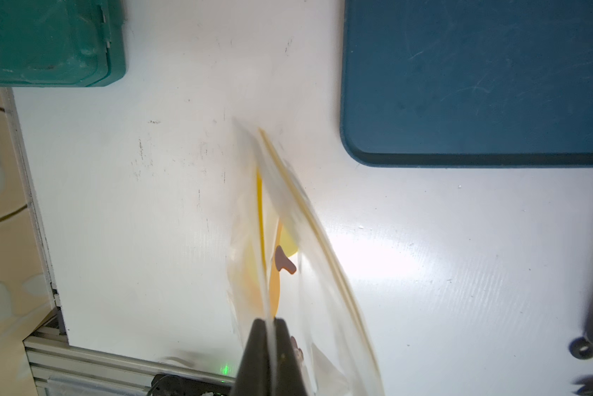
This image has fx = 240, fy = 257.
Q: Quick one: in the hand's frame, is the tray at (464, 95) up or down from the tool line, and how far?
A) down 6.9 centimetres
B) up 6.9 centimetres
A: B
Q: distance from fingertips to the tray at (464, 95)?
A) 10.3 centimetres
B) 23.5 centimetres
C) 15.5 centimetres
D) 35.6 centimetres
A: B
